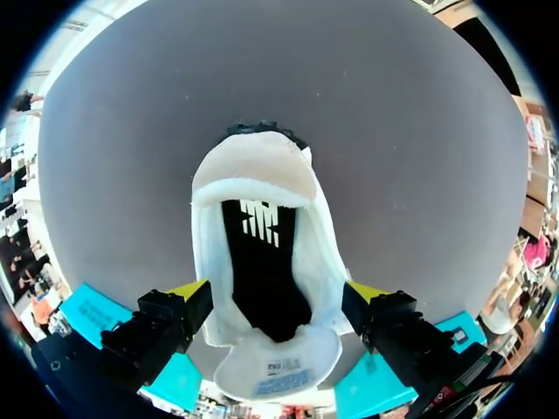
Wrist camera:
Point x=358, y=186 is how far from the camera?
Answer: 18 centimetres
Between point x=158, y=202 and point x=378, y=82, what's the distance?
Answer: 29 centimetres
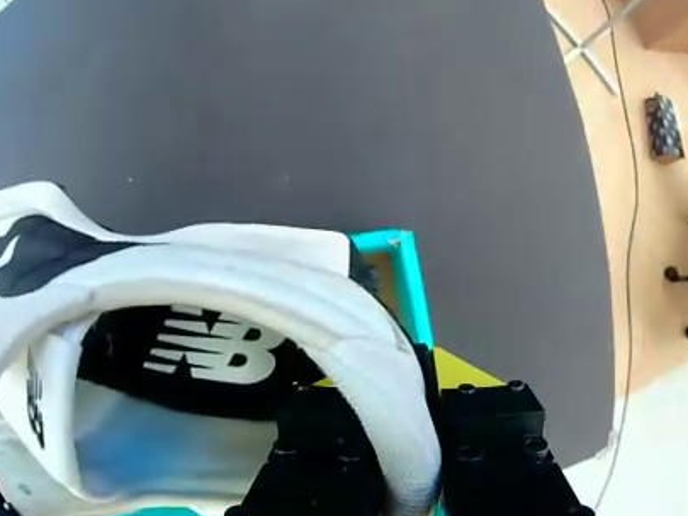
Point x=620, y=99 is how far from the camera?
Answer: 99 centimetres
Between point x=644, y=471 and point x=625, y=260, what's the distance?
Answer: 110 centimetres
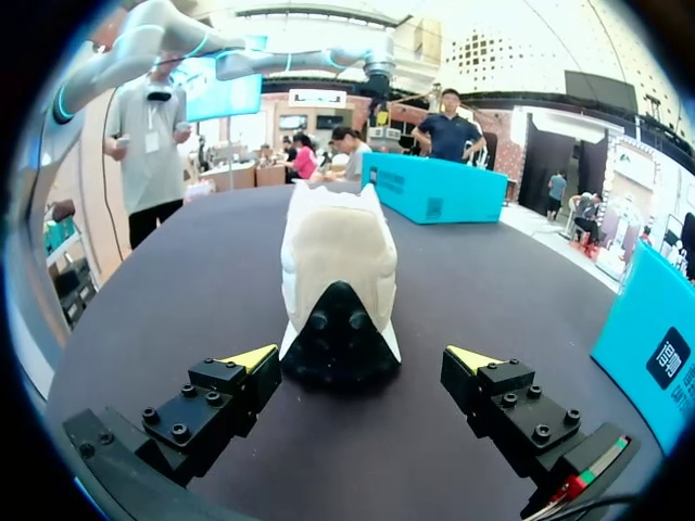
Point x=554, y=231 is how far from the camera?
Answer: 361 centimetres
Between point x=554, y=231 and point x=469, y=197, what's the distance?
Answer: 500 centimetres
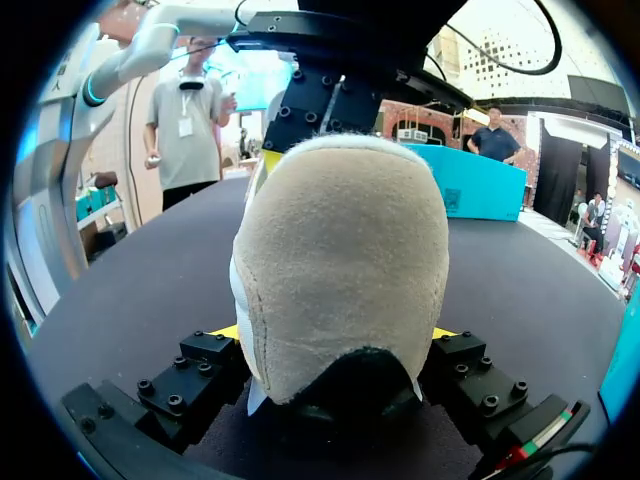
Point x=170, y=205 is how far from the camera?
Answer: 86 centimetres
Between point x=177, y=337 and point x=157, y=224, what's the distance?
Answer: 36 centimetres
